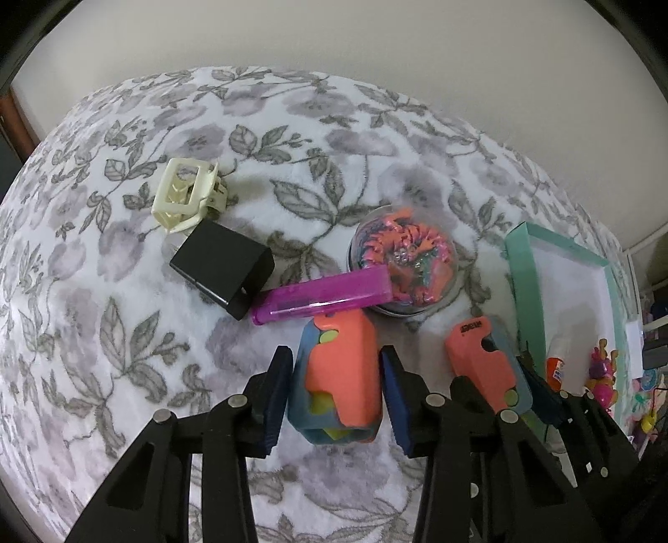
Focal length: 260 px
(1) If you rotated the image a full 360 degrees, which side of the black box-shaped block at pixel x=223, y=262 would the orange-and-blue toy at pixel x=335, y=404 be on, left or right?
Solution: Right
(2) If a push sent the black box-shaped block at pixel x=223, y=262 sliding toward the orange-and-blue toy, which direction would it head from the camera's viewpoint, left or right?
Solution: Right
